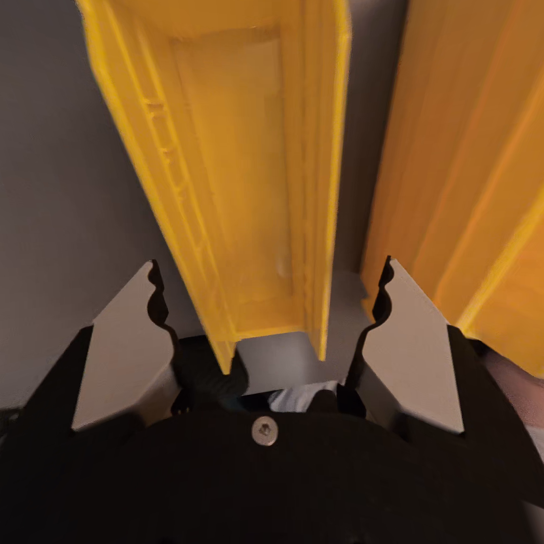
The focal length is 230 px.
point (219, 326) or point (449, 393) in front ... Point (449, 393)
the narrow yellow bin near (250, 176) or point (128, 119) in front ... Point (128, 119)
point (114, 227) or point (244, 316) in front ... Point (114, 227)
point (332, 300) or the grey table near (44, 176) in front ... The grey table near (44, 176)
